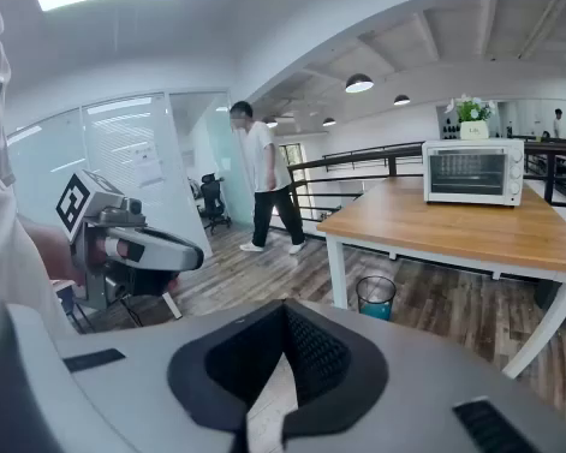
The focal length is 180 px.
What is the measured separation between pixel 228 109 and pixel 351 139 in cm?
457.1

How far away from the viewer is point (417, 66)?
312.6cm

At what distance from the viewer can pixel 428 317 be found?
3.330 feet

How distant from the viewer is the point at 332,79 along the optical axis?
12.368 ft

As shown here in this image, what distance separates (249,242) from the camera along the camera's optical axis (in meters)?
2.92

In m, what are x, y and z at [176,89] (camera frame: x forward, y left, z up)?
(1.847, 1.453, 1.793)

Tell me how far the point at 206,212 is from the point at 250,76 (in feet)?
8.47

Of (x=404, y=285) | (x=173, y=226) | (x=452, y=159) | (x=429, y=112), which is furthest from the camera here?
(x=429, y=112)

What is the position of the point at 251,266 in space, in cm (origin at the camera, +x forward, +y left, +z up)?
(228.7, 39.7, -50.6)

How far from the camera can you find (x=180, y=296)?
1.96 metres

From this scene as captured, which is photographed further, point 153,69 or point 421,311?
point 153,69

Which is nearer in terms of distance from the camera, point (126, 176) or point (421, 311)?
point (421, 311)

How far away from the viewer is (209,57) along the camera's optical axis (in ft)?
6.48

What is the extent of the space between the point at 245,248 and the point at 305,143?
14.330ft

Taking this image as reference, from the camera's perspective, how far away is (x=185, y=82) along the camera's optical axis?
6.230 feet

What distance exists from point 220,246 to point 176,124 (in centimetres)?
209.5

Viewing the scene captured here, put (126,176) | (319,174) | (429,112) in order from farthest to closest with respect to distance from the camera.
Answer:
(429,112) → (319,174) → (126,176)

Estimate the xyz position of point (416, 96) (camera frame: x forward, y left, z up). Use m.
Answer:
(3.634, -3.751, 3.597)

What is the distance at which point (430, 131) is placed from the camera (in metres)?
3.92

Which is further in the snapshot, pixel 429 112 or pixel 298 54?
pixel 429 112

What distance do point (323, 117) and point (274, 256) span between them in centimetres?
514.5

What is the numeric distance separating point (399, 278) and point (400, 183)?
0.90m

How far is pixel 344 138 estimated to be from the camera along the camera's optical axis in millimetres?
5661
